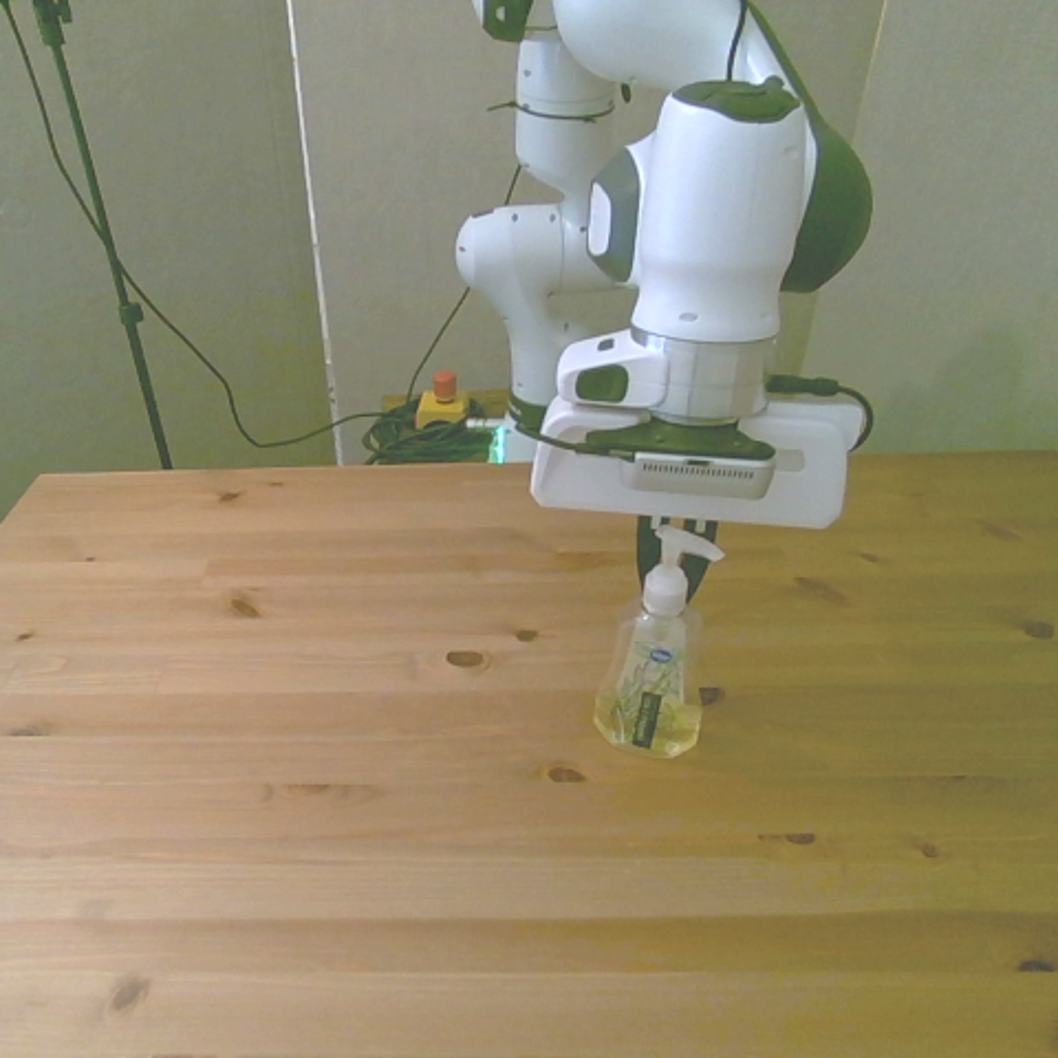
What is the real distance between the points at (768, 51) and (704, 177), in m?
0.234
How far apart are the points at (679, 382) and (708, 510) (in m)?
0.099
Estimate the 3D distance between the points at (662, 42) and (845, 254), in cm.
22.5
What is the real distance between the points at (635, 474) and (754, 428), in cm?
7.7
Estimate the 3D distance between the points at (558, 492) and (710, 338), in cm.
14.1
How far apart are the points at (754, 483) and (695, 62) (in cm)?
33.3
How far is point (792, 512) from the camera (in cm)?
55.4
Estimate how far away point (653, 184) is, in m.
0.486
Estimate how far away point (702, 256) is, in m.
0.474
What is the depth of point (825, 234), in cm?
54.7
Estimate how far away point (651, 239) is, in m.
0.493
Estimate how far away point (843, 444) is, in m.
0.529
